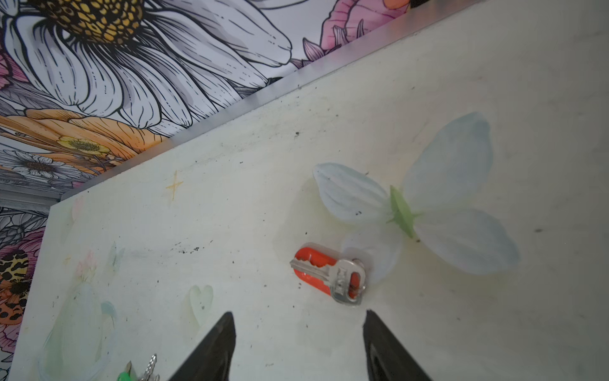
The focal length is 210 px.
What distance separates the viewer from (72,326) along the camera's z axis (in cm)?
33.4

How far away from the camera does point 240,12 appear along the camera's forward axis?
16.9cm

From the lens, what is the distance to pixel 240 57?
8.13 inches

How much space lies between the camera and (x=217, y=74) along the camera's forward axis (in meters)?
0.223

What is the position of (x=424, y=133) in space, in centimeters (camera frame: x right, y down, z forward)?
(7.8, -4.0, 13.2)

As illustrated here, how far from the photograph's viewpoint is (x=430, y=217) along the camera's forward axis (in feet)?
0.400

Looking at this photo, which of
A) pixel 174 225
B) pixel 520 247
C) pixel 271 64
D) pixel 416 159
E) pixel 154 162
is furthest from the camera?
pixel 154 162

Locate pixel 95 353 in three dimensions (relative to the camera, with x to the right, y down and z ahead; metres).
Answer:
(-0.268, 0.188, 0.281)

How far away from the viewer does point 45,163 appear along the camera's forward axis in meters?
0.400

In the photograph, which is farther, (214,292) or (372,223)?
(214,292)

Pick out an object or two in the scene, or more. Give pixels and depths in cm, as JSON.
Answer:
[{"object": "single red key", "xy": [329, 274], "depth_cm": 14.0}]

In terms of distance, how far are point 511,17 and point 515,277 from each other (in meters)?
0.135

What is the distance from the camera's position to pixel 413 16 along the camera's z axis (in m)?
0.166

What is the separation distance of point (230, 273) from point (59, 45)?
0.241 meters

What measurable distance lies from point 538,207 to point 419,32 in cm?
12.5

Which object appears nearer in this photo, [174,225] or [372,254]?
[372,254]

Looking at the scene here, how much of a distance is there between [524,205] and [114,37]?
31.0cm

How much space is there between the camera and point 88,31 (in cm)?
17.8
